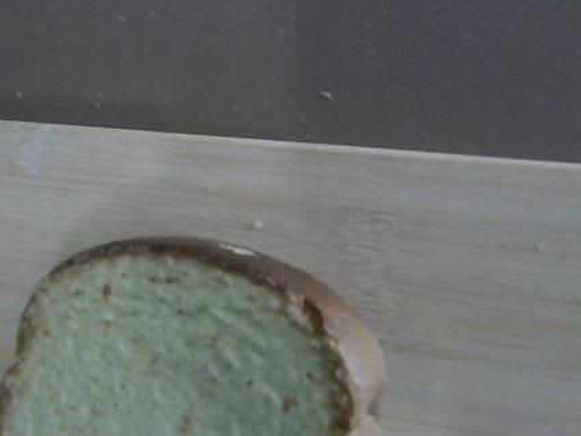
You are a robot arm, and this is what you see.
Operator: the depth at the spot at pixel (522, 373) (meters)?
Robot: Close to 0.171m.
Operator: For the spot at pixel (191, 394) and the spot at pixel (534, 68), whose distance to the camera is larger?
Robot: I think the spot at pixel (534, 68).
Operator: The spot at pixel (53, 184) or the slice at pixel (169, 413): which one is farther away from the camera?
Robot: The spot at pixel (53, 184), I'd say.
Operator: So how far is the slice at pixel (169, 413) from the spot at pixel (534, 68) (meters)?
Robot: It's about 0.139m.
Operator: What's the z-distance of the spot at pixel (444, 383) from the camera (meters)?
Robot: 0.175m, roughly.
Operator: depth of the spot at pixel (535, 317)
Use meters.
Robot: About 0.170m.
